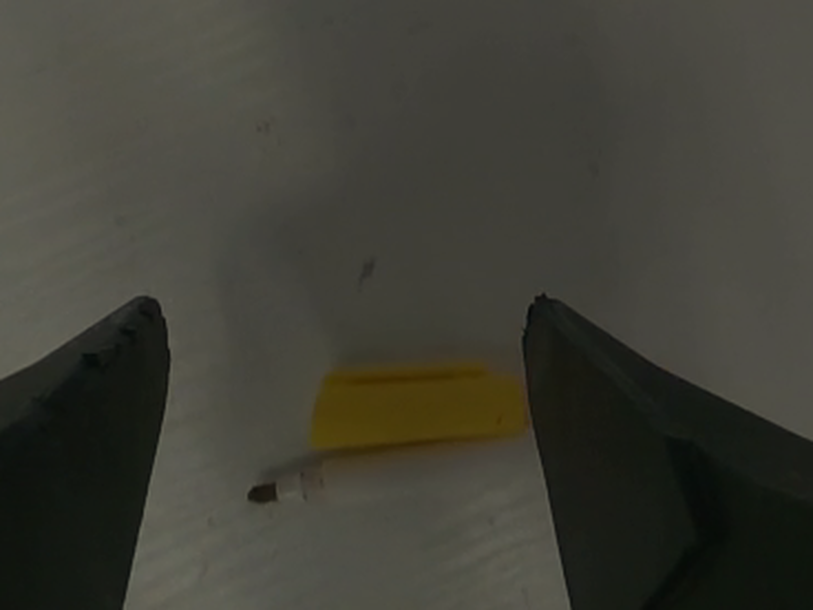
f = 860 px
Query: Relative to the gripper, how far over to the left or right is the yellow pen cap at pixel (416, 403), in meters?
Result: right 0.013 m
